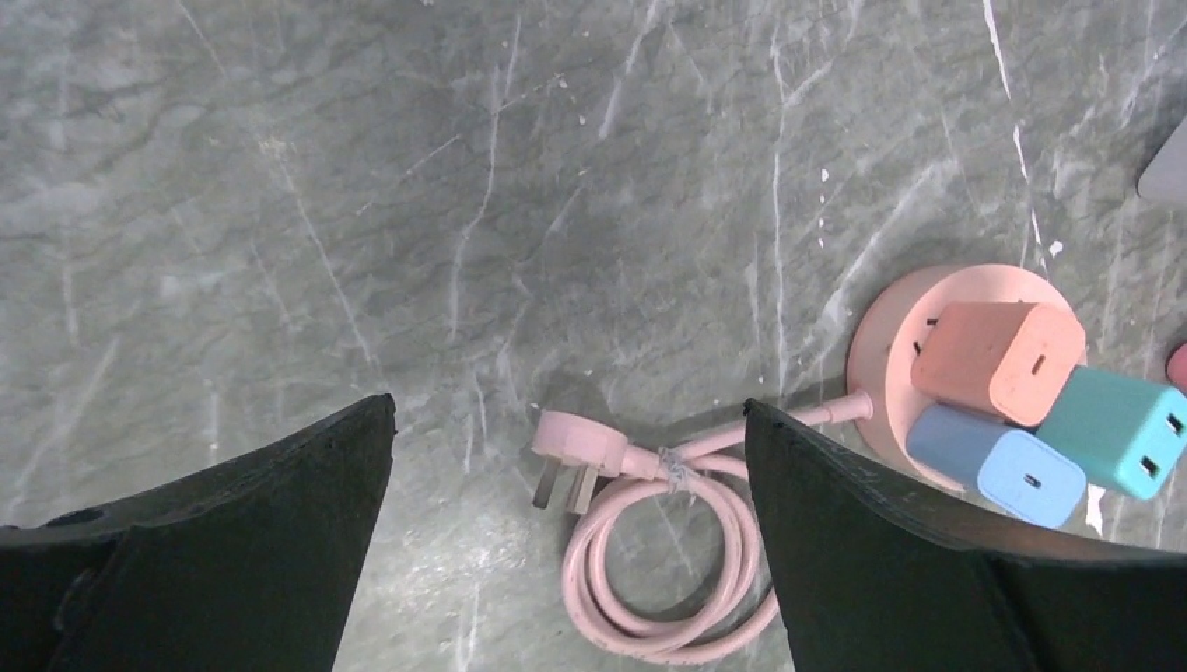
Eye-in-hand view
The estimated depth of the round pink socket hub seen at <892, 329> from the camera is 25.5 cm.
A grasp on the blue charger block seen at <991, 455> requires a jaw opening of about 2.6 cm.
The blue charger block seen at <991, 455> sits 21.3 cm from the camera.
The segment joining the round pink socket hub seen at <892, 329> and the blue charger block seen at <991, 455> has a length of 6.4 cm.
